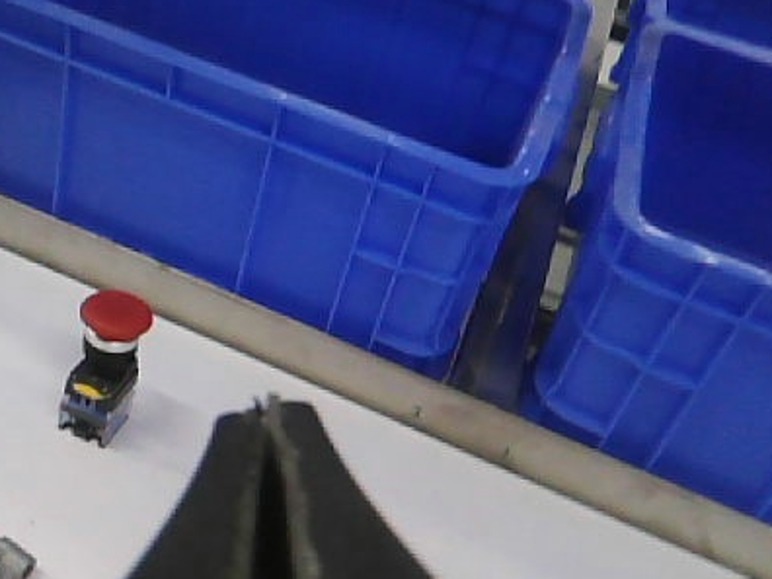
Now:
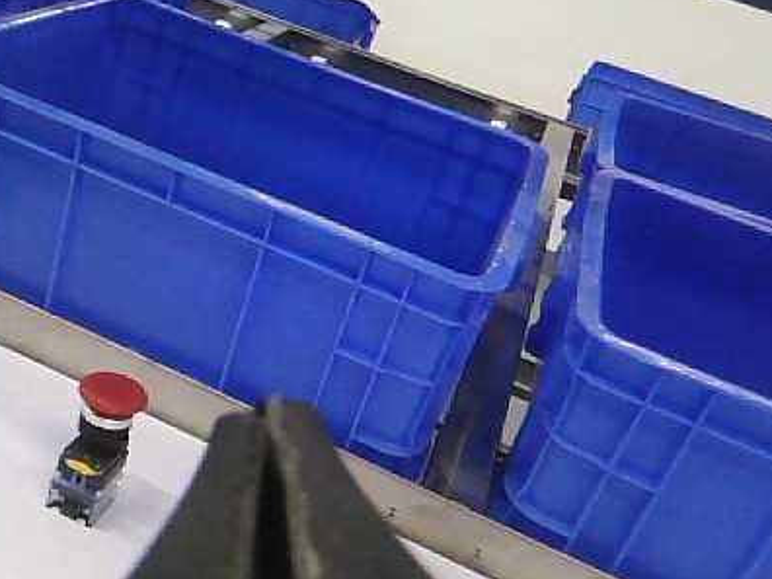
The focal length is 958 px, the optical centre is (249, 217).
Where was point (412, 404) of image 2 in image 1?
[436, 303]
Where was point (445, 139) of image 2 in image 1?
out of view
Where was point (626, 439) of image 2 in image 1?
[665, 337]
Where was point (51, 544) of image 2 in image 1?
[63, 469]
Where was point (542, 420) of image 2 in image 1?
[576, 315]
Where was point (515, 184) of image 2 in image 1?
[554, 46]
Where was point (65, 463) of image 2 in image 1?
[72, 386]
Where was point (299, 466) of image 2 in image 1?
on the gripper
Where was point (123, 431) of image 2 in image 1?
[130, 353]
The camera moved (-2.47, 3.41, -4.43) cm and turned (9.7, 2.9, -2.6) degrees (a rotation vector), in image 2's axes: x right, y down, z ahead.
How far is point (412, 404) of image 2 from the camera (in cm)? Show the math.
Same point in image 1: (436, 303)
Lens distortion: small
Corrected for the turn = (436, 303) rotated by (-9.7, -2.9, 2.6) degrees = (383, 477)
Parallax in y = 477 - 404 = 73 px
Pixels from centre = 477 - 217 = 260 px
Depth = (focal length × move down - pixels from centre × move ahead) / parallax = (958 × 3.41 - 260 × (-4.43)) / 73 = (3266.78 - (-1151.8)) / 73 = 4418.58 / 73 = 60.5 cm
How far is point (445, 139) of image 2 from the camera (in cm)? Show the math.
Same point in image 1: out of view, so can't triangulate
Depth by eye ≈ 84.8 cm
